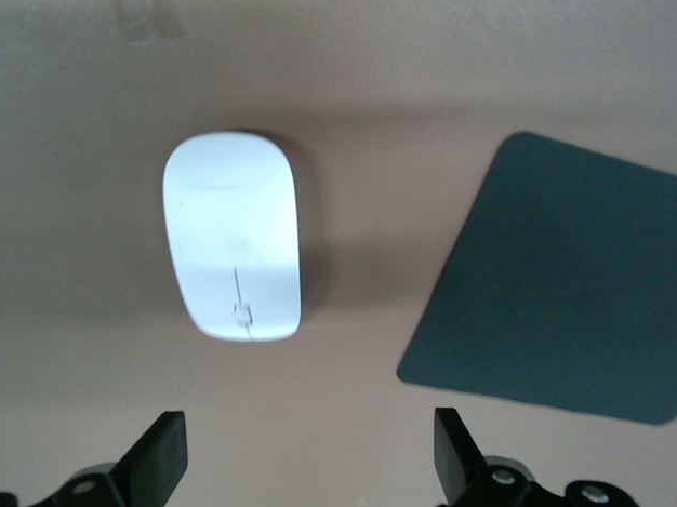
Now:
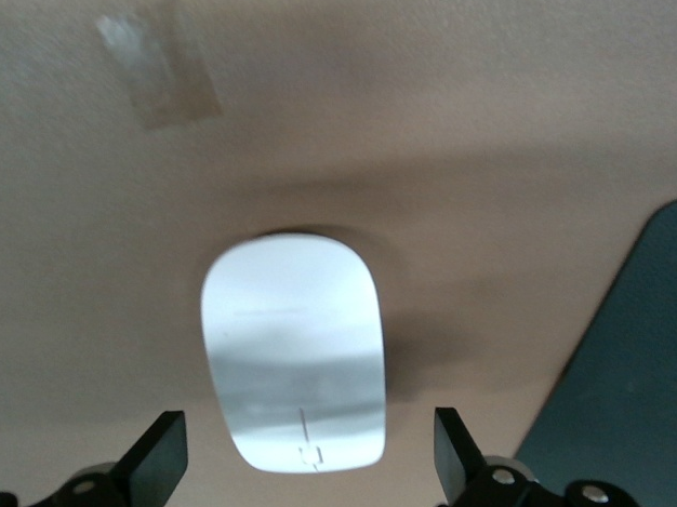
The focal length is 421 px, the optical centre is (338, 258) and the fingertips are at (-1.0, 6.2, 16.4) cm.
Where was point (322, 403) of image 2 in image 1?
[252, 268]
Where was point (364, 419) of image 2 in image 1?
[284, 287]
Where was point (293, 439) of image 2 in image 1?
[230, 299]
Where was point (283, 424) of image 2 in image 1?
[222, 284]
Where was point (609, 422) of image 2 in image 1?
[480, 315]
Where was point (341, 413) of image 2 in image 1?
[265, 279]
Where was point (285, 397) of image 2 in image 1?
[223, 258]
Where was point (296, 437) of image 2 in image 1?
[232, 297]
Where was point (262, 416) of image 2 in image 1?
[205, 275]
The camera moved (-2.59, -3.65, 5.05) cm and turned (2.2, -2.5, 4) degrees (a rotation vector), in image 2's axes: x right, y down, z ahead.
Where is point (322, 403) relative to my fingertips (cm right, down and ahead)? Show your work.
Same point in image 1: (252, 268)
Lens distortion: small
With the camera's turn undone = (252, 268) rotated by (-2.2, 2.5, -4) degrees = (272, 289)
Disparity in y = 289 - 403 = -114 px
Pixels from centre = 289 - 258 = 31 px
Depth = (focal length * move down - pixels from centre * move ahead) / disparity = (421 * (-3.65) - 31 * 5.05) / (-114) = (-1536.65 - 156.55) / (-114) = -1693.2 / (-114) = 14.9 cm
Right of the camera = (x - centre x) * depth / focal length = (322 - 338) * 14.9 / 421 = -0.6 cm
Down from the camera = (y - centre y) * depth / focal length = (403 - 258) * 14.9 / 421 = 5.1 cm
Offset = (right, down, depth) - fingertips = (-0.6, 5.1, 14.9) - (-1.0, 6.2, 16.4) = (0.4, -1.1, -1.5) cm
Between the fingers? maybe
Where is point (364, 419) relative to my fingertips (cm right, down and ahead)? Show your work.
Same point in image 1: (284, 287)
Lens distortion: small
With the camera's turn undone = (284, 287) rotated by (-2.2, 2.5, -4) degrees = (305, 306)
Disparity in y = 306 - 419 = -113 px
Pixels from centre = 306 - 258 = 48 px
Depth = (focal length * move down - pixels from centre * move ahead) / disparity = (421 * (-3.65) - 48 * 5.05) / (-113) = (-1536.65 - 242.4) / (-113) = -1779.05 / (-113) = 15.7 cm
Right of the camera = (x - centre x) * depth / focal length = (364 - 338) * 15.7 / 421 = 1.0 cm
Down from the camera = (y - centre y) * depth / focal length = (419 - 258) * 15.7 / 421 = 6.0 cm
Offset = (right, down, depth) - fingertips = (1.0, 6.0, 15.7) - (-1.0, 6.2, 16.4) = (2.0, -0.2, -0.7) cm
Between the fingers? maybe
